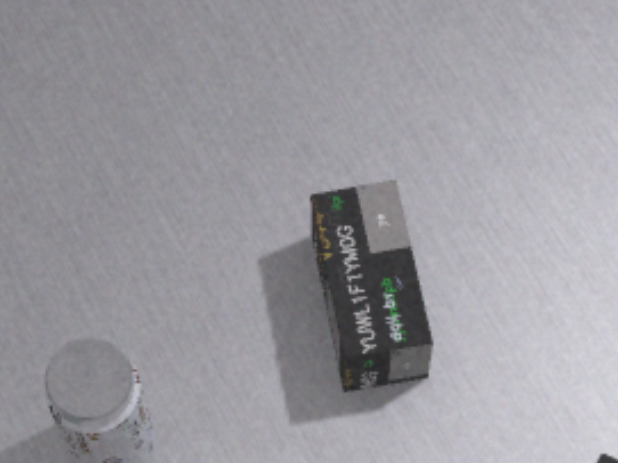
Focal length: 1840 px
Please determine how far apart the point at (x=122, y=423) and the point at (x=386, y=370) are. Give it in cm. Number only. 21
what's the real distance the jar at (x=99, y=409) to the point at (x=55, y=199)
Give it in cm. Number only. 27
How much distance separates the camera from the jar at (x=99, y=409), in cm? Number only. 120
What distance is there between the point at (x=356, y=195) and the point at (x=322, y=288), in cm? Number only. 8
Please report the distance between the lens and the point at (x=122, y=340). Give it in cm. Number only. 137
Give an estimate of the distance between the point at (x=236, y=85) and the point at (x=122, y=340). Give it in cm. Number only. 23
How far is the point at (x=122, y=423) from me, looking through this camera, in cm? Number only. 121
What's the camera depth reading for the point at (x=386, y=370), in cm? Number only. 132
